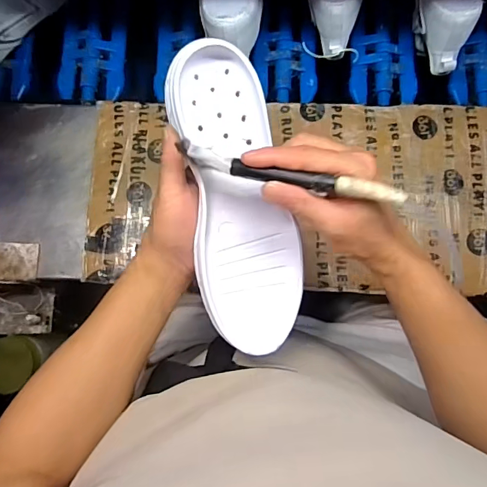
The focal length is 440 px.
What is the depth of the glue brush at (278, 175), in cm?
33.2
